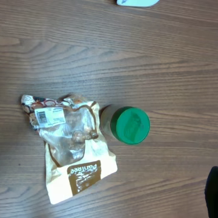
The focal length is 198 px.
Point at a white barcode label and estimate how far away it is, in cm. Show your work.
Location: (49, 115)
Edge pixels: (36, 119), (64, 113)
Span in pixels = sqrt((64 - 36)^2 + (119 - 113)^2) = 29 px
Actual span ≈ 5.0 cm
Distance from the camera = focal length * actual span / span in pixels = 198 * 5.0 / 29 = 34.1 cm
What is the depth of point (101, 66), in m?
0.41
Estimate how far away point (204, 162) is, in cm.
49.3
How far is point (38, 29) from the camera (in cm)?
37.0
